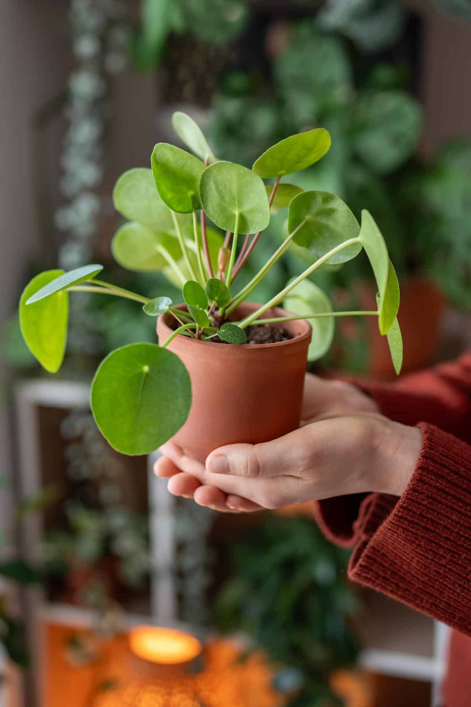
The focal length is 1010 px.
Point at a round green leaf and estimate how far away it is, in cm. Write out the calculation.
Position in the image: (380, 271)
Edges: (364, 209), (390, 328)
Apparent size = √((390 − 364)² + (328 − 209)²) = 122 px
Real size ≈ 7.3 cm
Depth = focal length × real size / apparent size = 1010 × 7.3 / 122 = 60.4 cm
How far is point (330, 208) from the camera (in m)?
0.68
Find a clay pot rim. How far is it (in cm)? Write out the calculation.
Position in the image: (241, 346)
Edges: (157, 326), (311, 333)
Apparent size = √((311 − 157)² + (333 − 326)²) = 154 px
Real size ≈ 10.6 cm
Depth = focal length × real size / apparent size = 1010 × 10.6 / 154 = 69.5 cm
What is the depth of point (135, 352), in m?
0.62
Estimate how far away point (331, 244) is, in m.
0.69
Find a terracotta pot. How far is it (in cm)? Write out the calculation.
Position in the image: (240, 386)
Edges: (174, 438), (309, 341)
Apparent size = √((309 − 174)² + (438 − 341)²) = 166 px
Real size ≈ 11.4 cm
Depth = focal length × real size / apparent size = 1010 × 11.4 / 166 = 69.4 cm
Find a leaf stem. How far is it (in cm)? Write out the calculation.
Position in the image: (314, 316)
Edges: (238, 325), (378, 312)
Apparent size = √((378 − 238)² + (325 − 312)²) = 141 px
Real size ≈ 9.8 cm
Depth = focal length × real size / apparent size = 1010 × 9.8 / 141 = 70.2 cm
